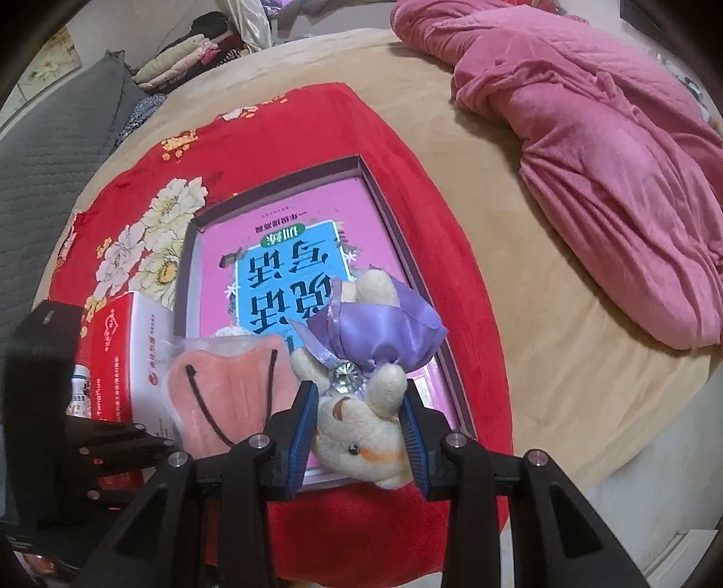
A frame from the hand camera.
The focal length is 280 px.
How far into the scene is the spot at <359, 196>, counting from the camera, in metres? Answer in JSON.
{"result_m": 0.286}
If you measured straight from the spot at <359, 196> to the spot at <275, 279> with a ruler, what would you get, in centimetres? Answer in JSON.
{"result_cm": 12.9}
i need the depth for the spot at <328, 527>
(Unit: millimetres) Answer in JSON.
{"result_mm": 165}
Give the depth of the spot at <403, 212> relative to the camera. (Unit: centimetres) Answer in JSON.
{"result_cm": 26.7}
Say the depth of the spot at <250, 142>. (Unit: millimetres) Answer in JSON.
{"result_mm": 385}
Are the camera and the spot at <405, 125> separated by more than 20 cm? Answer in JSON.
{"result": true}
